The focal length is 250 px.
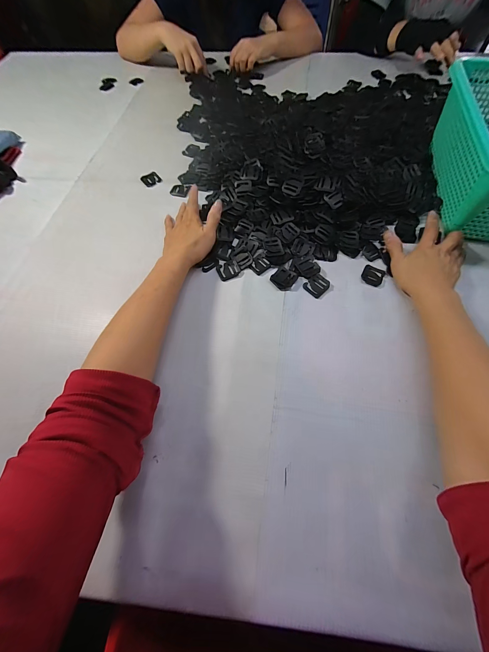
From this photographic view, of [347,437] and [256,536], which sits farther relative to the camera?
[347,437]

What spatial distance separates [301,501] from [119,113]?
2.888 ft

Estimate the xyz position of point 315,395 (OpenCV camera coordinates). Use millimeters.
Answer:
(88, 87, 311)

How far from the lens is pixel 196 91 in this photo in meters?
0.646

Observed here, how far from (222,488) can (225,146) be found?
1.930ft

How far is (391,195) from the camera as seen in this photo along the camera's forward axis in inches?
16.64

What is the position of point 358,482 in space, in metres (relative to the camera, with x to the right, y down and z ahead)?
(0.123, 0.169, 0.269)

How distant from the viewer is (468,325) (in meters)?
0.282

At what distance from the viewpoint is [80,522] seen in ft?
0.531

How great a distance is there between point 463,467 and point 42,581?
31.1 centimetres

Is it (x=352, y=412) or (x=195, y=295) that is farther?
(x=195, y=295)

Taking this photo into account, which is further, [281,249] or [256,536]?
[281,249]

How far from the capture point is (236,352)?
33.1cm

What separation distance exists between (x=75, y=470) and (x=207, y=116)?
72.4 cm

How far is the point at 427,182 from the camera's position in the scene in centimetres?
44.6

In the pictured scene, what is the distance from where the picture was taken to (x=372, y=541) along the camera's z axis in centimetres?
24.3

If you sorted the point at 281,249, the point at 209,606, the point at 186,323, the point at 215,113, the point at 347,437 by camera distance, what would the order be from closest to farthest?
1. the point at 209,606
2. the point at 347,437
3. the point at 186,323
4. the point at 281,249
5. the point at 215,113

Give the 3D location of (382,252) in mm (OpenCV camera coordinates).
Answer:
(219, -117, 399)

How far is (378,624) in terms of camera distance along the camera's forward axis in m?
0.211

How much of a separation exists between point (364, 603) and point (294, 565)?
62 mm

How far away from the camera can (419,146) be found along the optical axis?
0.466 metres

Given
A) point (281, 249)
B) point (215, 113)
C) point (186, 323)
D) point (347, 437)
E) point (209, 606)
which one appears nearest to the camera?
point (209, 606)

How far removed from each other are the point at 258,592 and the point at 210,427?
5.82 inches
